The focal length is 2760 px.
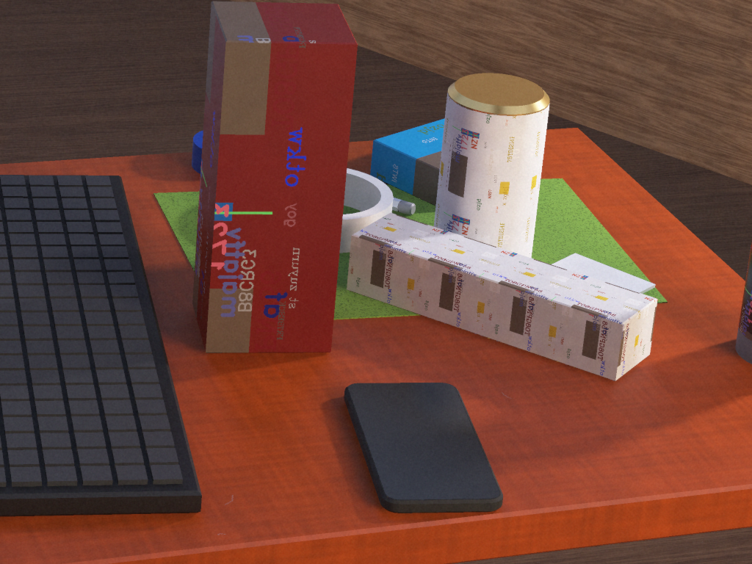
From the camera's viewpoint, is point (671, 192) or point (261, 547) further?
point (671, 192)

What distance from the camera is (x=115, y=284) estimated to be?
1.712 meters

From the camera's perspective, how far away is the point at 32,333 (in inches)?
64.49

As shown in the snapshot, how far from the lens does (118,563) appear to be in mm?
1448

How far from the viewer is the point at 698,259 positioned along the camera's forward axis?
186.1 centimetres

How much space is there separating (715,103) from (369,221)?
2634mm

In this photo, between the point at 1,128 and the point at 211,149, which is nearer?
the point at 211,149

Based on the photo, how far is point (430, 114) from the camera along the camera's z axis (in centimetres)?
454.4

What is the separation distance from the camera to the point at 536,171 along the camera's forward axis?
70.08 inches

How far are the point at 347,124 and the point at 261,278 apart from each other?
0.110m

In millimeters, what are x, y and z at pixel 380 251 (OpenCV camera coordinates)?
(3, -19, 1743)

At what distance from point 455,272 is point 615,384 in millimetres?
124

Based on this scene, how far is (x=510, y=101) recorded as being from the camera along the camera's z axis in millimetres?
1756

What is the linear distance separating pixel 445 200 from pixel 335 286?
15.2 cm

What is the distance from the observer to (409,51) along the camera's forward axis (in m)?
4.745

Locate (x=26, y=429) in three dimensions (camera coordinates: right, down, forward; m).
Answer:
(-0.194, 0.082, 1.530)

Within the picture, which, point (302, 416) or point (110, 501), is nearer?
point (110, 501)
